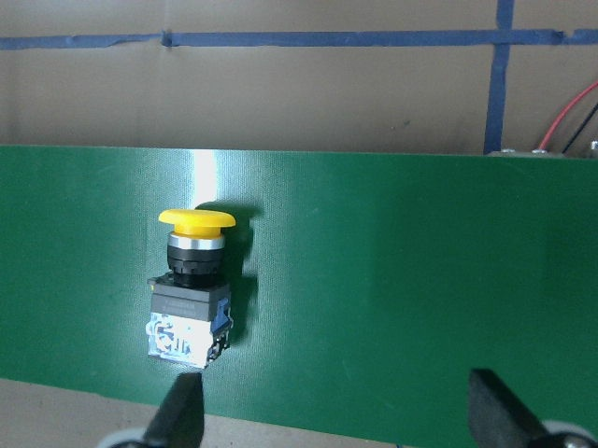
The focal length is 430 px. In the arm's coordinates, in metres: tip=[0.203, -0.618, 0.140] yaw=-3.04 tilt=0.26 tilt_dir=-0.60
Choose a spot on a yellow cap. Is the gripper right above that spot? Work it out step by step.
Yellow cap: at (202, 224)
Where the gripper would land: (351, 339)
Error right in the image ≈ -0.074 m
Error up in the image ≈ 0.063 m
Image right, in the arm's axes = (cos(yaw), sin(yaw)) = (cos(-3.04), sin(-3.04)) = (-0.995, -0.101)
Image up, in the arm's axes = (-sin(yaw), cos(yaw)) = (0.101, -0.995)
Move = error right × image right + error up × image up = -0.074 × (-0.995, -0.101) + 0.063 × (0.101, -0.995) = (0.080, -0.055) m
Target = tip + move = (0.203, -0.618) + (0.080, -0.055) = (0.283, -0.673) m
Length of the move = √(0.080² + (-0.055)²) = 0.097 m
Lined up (within 0.02 m)? 0.097 ≥ 0.02, so no
